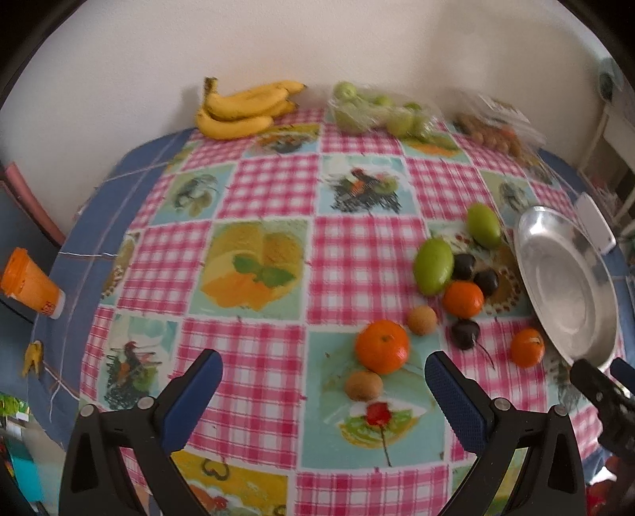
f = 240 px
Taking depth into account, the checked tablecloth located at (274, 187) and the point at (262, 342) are 0.198 m apart.
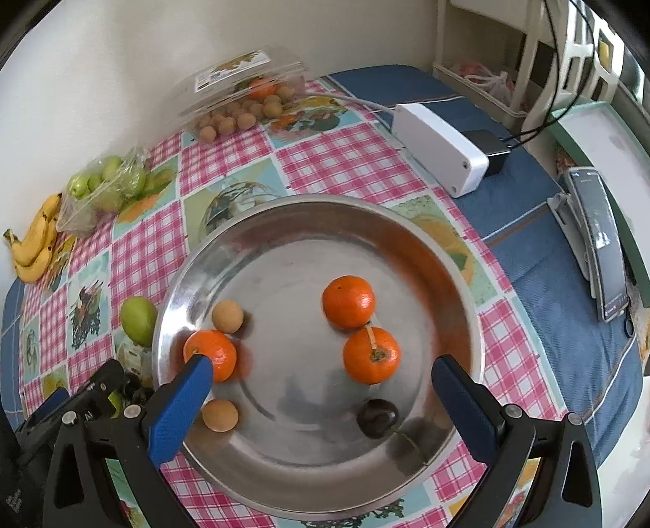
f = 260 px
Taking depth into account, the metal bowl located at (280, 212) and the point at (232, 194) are 0.090 m apart.
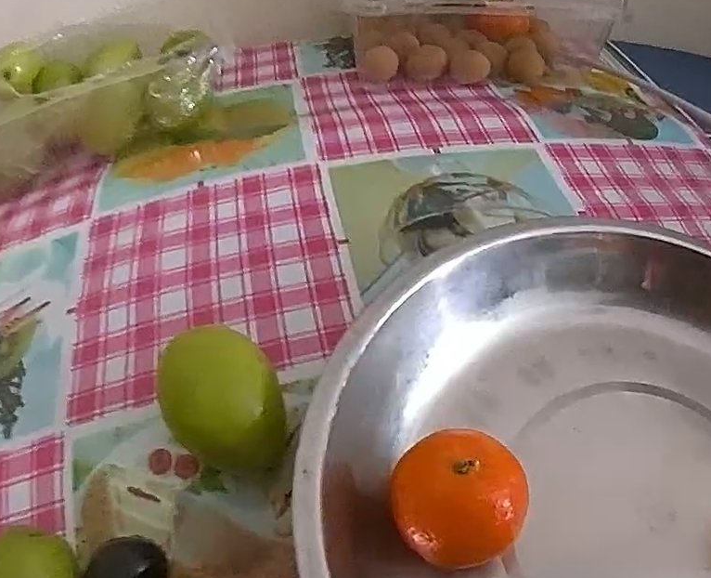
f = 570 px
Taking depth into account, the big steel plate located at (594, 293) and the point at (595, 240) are 0.023 m apart.
